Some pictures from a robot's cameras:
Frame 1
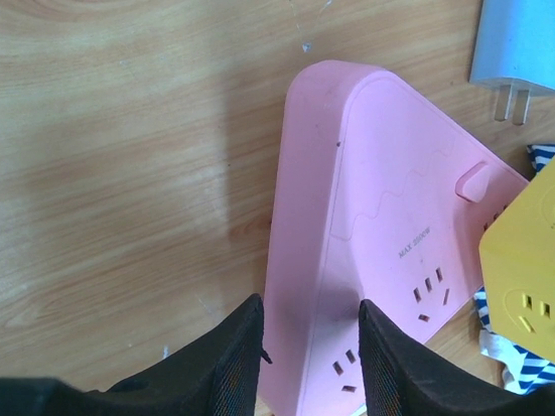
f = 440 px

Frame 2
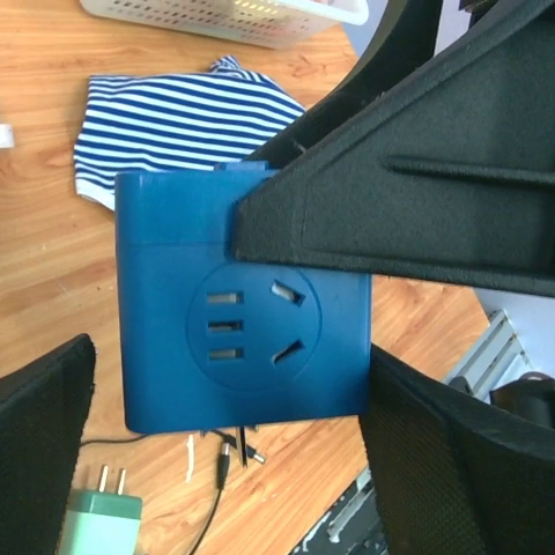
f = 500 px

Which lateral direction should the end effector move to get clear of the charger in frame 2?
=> Right.
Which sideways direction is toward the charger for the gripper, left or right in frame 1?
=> Right.
